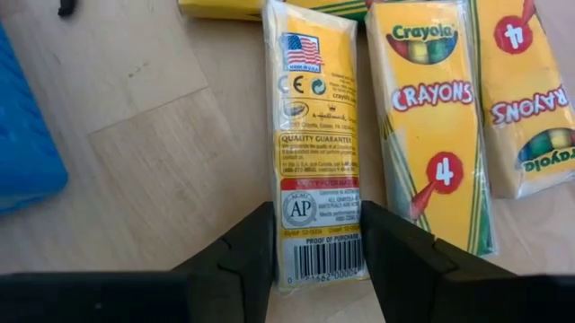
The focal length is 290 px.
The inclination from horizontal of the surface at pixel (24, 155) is 87°.
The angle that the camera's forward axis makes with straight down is 9°.
